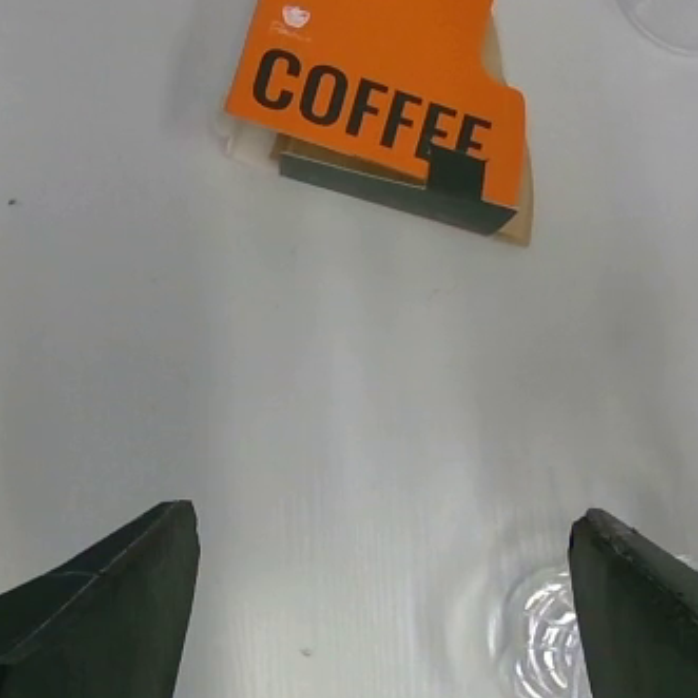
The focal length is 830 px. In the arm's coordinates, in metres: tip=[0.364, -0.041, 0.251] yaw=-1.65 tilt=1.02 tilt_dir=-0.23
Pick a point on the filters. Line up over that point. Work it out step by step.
Filters: at (374, 87)
Spot straight below the gripper: (272, 532)
Error right in the picture ≈ 0.035 m
Error up in the picture ≈ 0.180 m
Picture right, in the arm's axes = (cos(yaw), sin(yaw)) = (cos(-1.65), sin(-1.65)) = (-0.079, -0.997)
Picture up, in the arm's axes = (-sin(yaw), cos(yaw)) = (0.997, -0.079)
Move = error right · picture right + error up · picture up = 0.035 · (-0.079, -0.997) + 0.180 · (0.997, -0.079) = (0.177, -0.049) m
Goal = tip + move = (0.364, -0.041) + (0.177, -0.049) = (0.541, -0.090) m
Length of the move = √(0.177² + (-0.049)²) = 0.184 m
Already lined up (within 0.02 m)? 0.184 ≥ 0.02, so no
